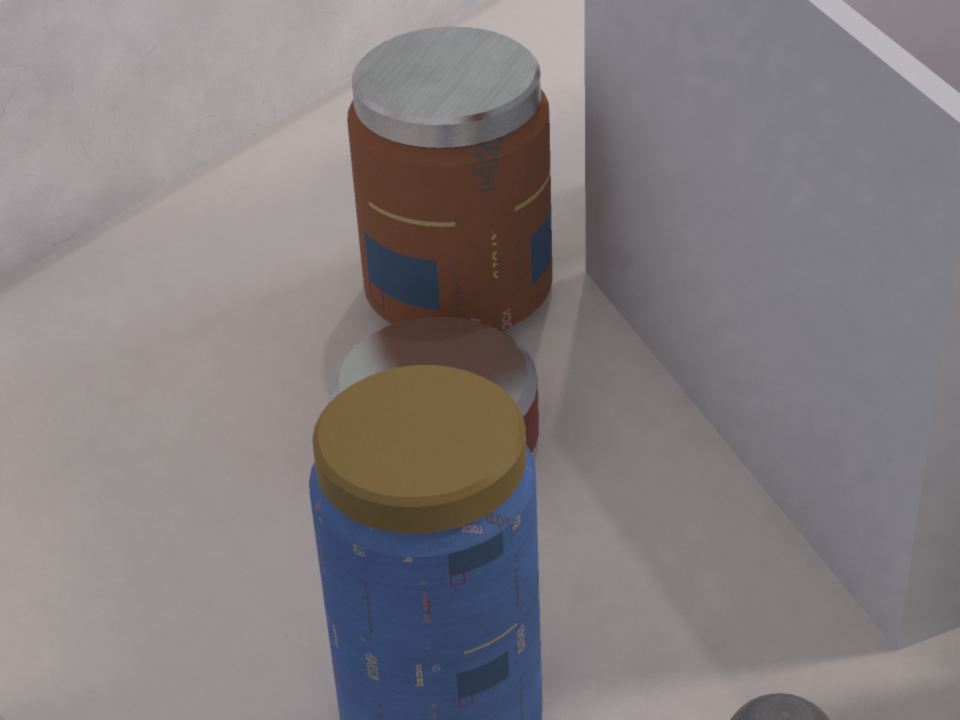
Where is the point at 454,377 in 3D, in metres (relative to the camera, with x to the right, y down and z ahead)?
(-0.008, 0.006, 0.585)

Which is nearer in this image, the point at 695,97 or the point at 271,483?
the point at 695,97

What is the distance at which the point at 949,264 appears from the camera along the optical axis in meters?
0.564

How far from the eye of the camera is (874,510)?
656mm

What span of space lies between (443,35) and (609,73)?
3.20 inches

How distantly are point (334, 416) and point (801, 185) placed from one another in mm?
187

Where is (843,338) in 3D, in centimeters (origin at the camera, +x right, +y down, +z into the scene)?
(12.7, -0.7, 64.1)

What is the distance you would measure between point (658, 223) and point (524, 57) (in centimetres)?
9.3

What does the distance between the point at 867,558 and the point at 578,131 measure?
1.156 feet

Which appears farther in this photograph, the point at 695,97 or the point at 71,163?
the point at 71,163

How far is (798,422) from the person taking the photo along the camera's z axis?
69.3cm

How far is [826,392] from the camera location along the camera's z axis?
2.180 feet

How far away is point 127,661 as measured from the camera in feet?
2.234

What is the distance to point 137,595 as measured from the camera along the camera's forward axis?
2.320 feet

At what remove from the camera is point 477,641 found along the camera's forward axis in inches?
22.83

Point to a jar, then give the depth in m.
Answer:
(452, 177), 0.760 m

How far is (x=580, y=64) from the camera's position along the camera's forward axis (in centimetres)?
100.6

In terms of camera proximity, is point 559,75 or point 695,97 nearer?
point 695,97
